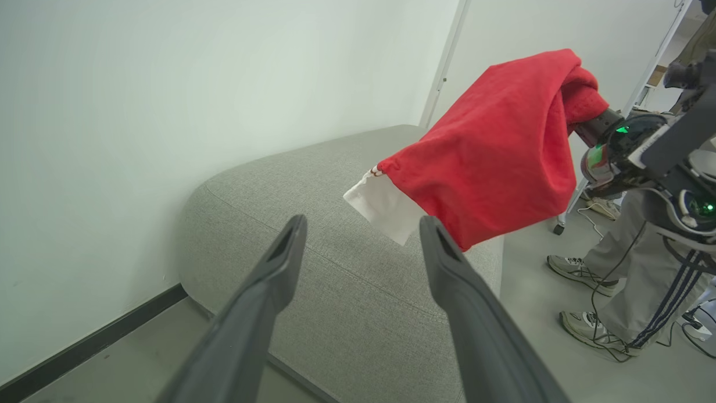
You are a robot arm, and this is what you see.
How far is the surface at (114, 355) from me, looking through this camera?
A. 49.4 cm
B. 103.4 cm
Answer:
A
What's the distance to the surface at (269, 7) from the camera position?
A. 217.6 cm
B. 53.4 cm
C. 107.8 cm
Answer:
B
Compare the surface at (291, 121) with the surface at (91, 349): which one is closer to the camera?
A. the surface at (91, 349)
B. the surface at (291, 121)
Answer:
A
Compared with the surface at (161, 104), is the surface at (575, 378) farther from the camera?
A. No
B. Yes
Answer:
B
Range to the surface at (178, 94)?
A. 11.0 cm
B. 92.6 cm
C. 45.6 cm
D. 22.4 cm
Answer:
C
